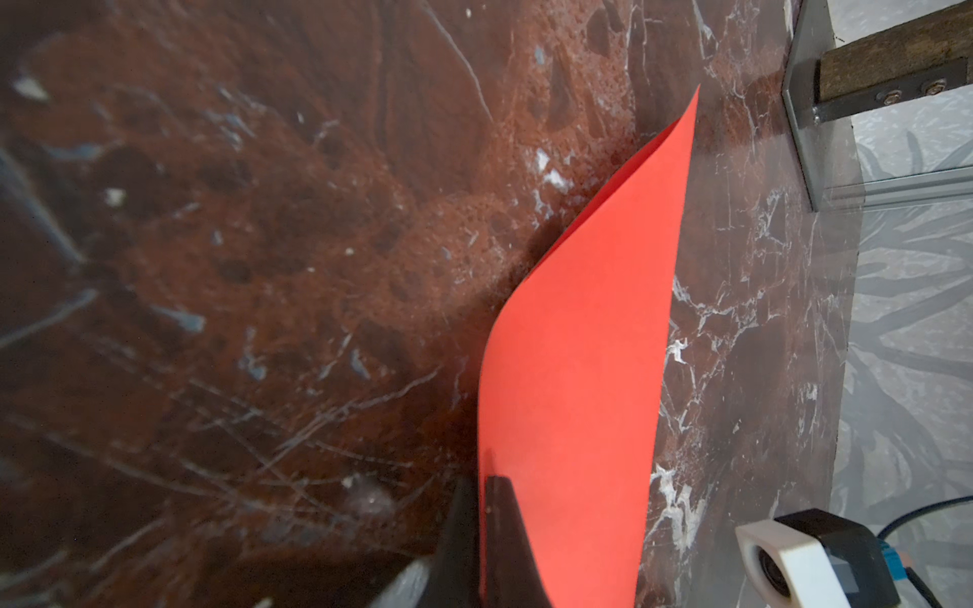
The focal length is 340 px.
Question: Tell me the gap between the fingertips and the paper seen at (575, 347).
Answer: 5 cm

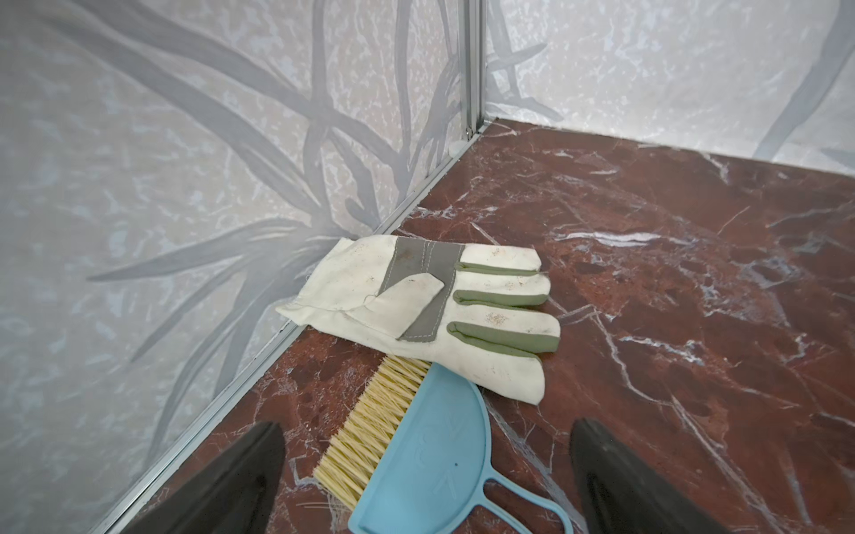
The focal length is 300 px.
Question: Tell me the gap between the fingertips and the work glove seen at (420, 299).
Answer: 18 cm

